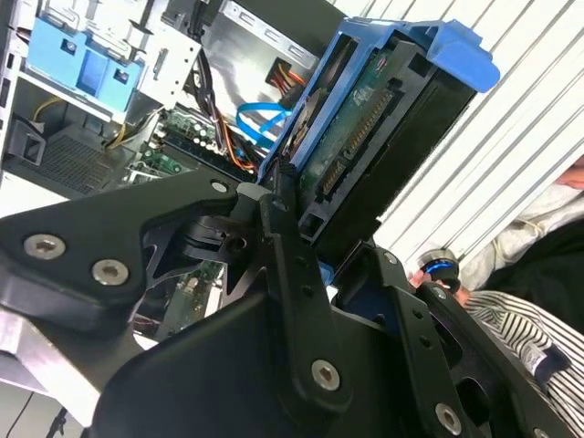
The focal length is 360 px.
depth at the spot at (x=288, y=355) = 64 millimetres
spatial distance the spot at (x=357, y=275) to the spot at (x=268, y=206) = 39 millimetres
the spot at (x=286, y=359) depth = 64 millimetres
3D dist the spot at (x=118, y=115) to the spot at (x=112, y=233) = 285 millimetres
estimated depth of the spot at (x=112, y=233) = 75 millimetres
